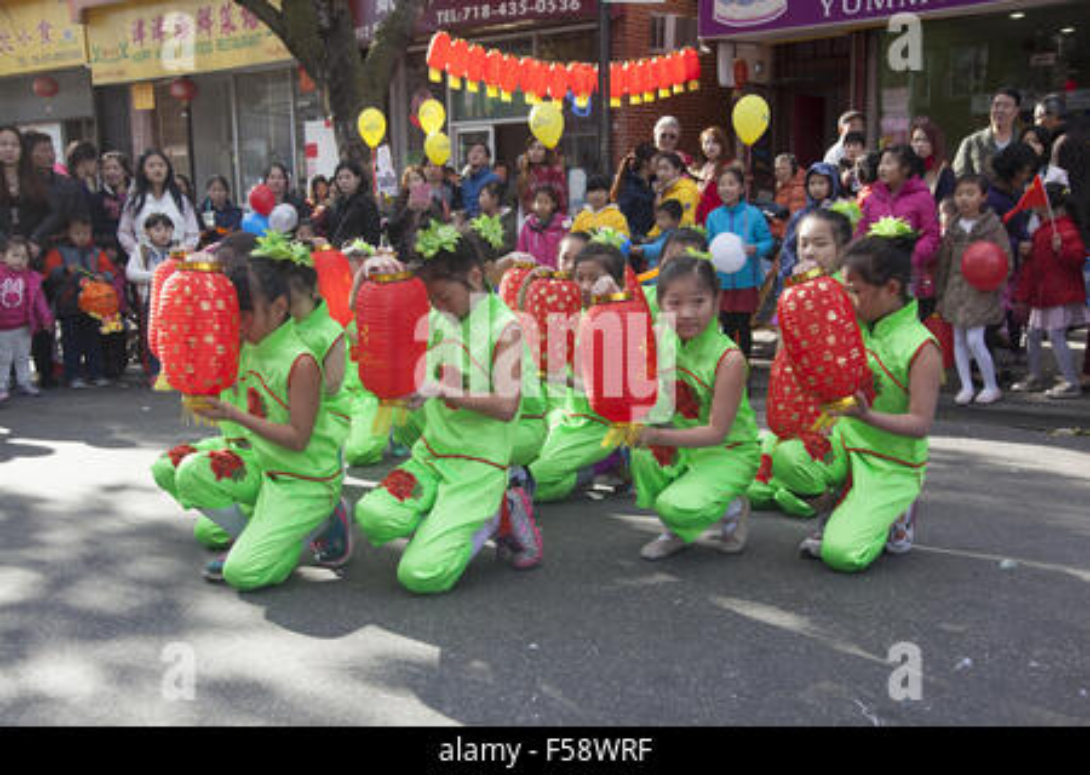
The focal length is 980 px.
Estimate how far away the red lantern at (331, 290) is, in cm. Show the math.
Edges: (329, 248), (346, 326)
True size ≈ 37.0 cm
Size in pixels = √((346 - 329)² + (326 - 248)²) = 80 px
Depth = focal length · true size / size in pixels = 980 · 37.0 / 80 = 453.2 cm
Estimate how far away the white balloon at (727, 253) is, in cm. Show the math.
Edges: (727, 232), (727, 274)
True size ≈ 20.9 cm
Size in pixels = 274 - 232 = 42 px
Depth = focal length · true size / size in pixels = 980 · 20.9 / 42 = 487.7 cm
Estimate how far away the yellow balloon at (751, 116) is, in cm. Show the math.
Edges: (750, 93), (750, 146)
True size ≈ 40.2 cm
Size in pixels = 146 - 93 = 53 px
Depth = focal length · true size / size in pixels = 980 · 40.2 / 53 = 743.3 cm
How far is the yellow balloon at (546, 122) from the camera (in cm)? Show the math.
Edges: (546, 100), (547, 148)
True size ≈ 37.7 cm
Size in pixels = √((547 - 546)² + (148 - 100)²) = 48 px
Depth = focal length · true size / size in pixels = 980 · 37.7 / 48 = 769.7 cm
